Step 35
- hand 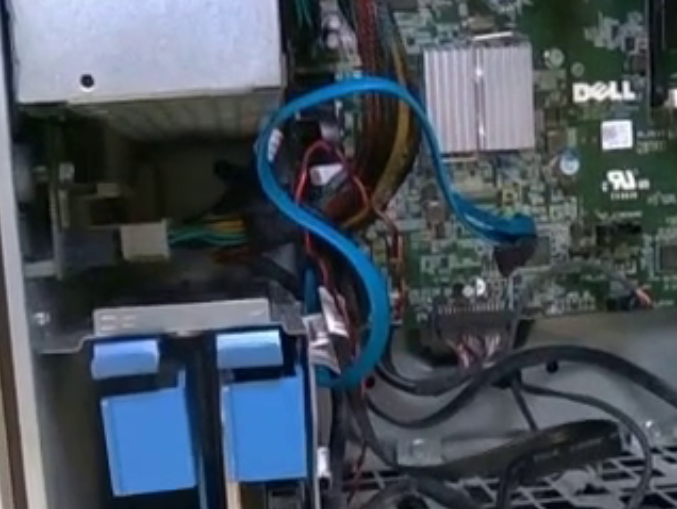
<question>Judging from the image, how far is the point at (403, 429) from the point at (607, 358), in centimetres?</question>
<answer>~9.5cm</answer>
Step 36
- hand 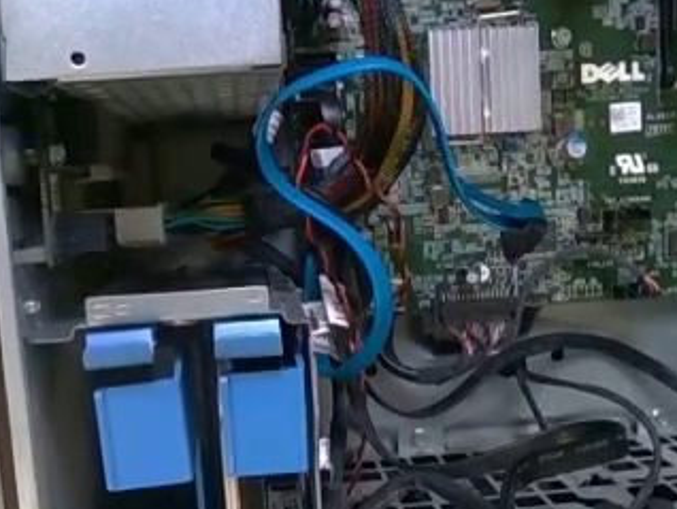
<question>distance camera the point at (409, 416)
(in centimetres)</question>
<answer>~36.1cm</answer>
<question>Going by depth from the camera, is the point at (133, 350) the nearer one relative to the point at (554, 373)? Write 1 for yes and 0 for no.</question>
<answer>1</answer>
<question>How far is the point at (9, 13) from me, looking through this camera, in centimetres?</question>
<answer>~18.2cm</answer>
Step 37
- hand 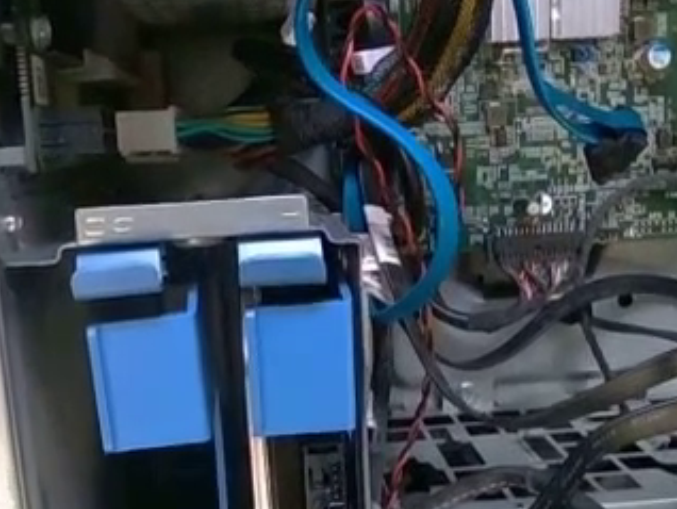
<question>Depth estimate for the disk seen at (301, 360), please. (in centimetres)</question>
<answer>~16.5cm</answer>
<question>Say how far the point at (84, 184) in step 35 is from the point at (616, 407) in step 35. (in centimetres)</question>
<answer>~23.5cm</answer>
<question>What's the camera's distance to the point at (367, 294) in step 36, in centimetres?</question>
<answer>~28.1cm</answer>
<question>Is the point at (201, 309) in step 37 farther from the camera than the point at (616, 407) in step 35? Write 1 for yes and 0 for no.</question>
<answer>0</answer>
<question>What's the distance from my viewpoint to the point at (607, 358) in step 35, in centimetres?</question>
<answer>~37.8cm</answer>
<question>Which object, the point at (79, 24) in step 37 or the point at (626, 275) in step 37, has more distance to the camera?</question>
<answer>the point at (626, 275) in step 37</answer>
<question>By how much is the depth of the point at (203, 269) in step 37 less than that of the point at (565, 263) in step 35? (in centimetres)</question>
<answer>18.8cm</answer>
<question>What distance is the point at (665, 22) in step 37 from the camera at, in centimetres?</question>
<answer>~30.4cm</answer>
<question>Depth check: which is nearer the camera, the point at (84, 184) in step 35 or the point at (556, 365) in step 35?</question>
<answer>the point at (84, 184) in step 35</answer>
